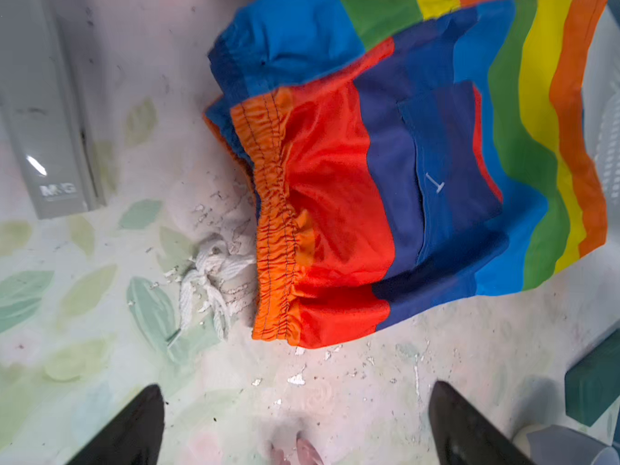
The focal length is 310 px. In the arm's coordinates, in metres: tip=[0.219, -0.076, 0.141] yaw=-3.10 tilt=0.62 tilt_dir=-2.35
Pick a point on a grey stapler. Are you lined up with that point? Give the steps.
Grey stapler: pixel (32, 94)
Spot straight below the gripper: (201, 285)
Offset right in the picture ≈ -0.078 m
Offset up in the picture ≈ 0.098 m
Picture right, in the arm's axes = (cos(yaw), sin(yaw)) = (cos(-3.10), sin(-3.10)) = (-0.999, -0.042)
Picture up, in the arm's axes = (-sin(yaw), cos(yaw)) = (0.042, -0.999)
Move = offset right × picture right + offset up × picture up = -0.078 × (-0.999, -0.042) + 0.098 × (0.042, -0.999) = (0.082, -0.095) m
Goal = tip + move = (0.219, -0.076) + (0.082, -0.095) = (0.301, -0.171) m
Length of the move = √(0.082² + (-0.095)²) = 0.125 m
Lined up (within 0.02 m)? 0.125 ≥ 0.02, so no
